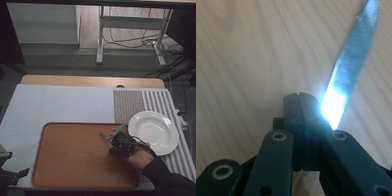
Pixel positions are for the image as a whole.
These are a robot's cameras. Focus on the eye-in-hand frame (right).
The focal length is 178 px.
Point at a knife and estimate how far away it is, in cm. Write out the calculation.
Location: (352, 66)
Opposite edges: (338, 57), (361, 66)
Size in the image = √((361 − 338)² + (66 − 57)²) = 25 px
Actual size ≈ 1.6 cm
Distance from the camera = focal length × actual size / size in the image = 178 × 1.6 / 25 = 11.4 cm
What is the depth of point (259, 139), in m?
0.111
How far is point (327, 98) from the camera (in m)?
0.113
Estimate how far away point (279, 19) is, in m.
0.122
